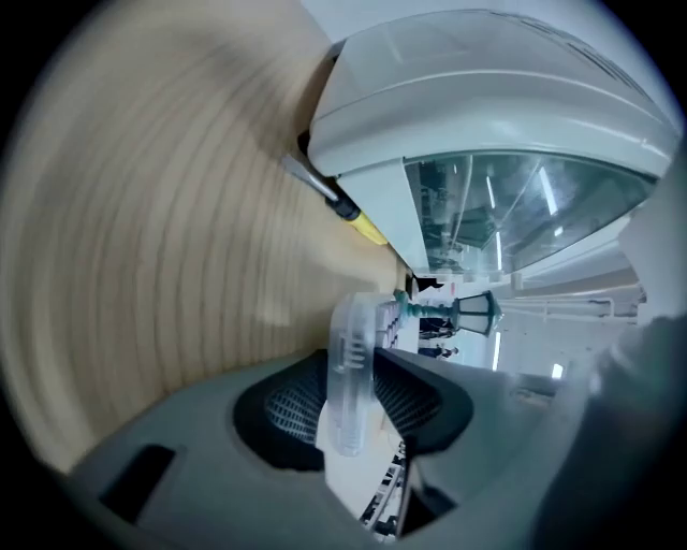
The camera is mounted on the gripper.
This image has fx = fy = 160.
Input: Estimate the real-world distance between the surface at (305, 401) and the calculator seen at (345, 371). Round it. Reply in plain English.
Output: The vector from the surface at (305, 401) to the calculator seen at (345, 371) has a length of 3cm.
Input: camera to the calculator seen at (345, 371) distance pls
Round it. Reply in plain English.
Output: From where the picture was taken, the calculator seen at (345, 371) is about 9cm away.
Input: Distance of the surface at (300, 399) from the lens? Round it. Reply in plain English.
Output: The depth of the surface at (300, 399) is 6cm.
